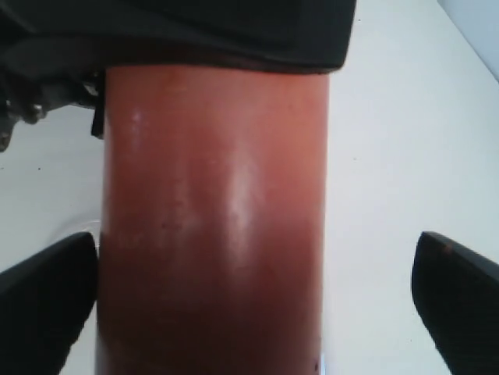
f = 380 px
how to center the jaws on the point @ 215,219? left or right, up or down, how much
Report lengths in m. 0.009 left, 0.035 up
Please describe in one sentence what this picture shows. The picture shows a close view of a reddish cylindrical object beneath a black part, with a pale surface behind it and dark gripper fingers at the left and right edges.
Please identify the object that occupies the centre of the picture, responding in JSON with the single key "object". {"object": "reddish cylinder"}
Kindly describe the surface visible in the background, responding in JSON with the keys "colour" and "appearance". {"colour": "white or pale grey", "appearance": "smooth and mostly plain"}
